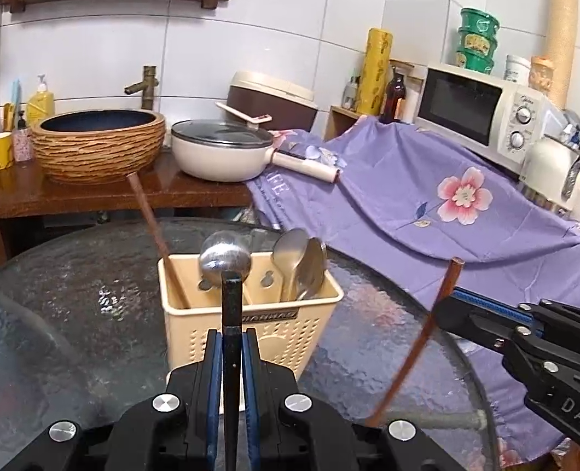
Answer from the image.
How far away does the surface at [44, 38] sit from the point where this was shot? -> 74.3 centimeters
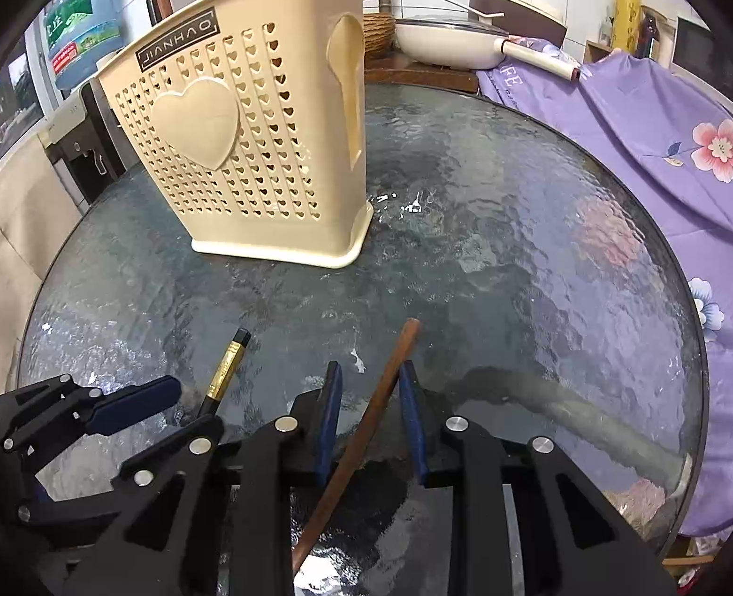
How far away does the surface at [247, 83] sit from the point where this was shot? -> 8.1 centimeters
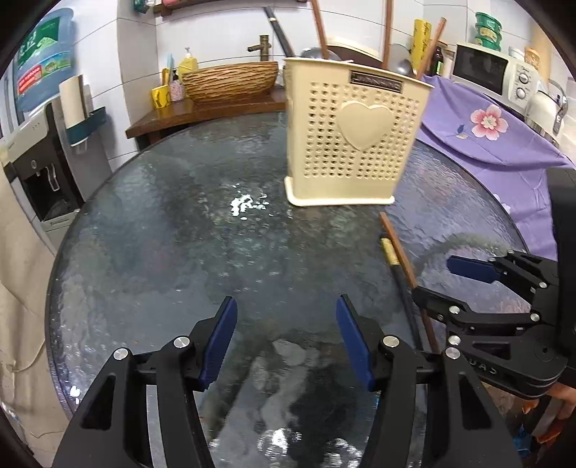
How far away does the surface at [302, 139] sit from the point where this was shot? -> 18.6 centimeters
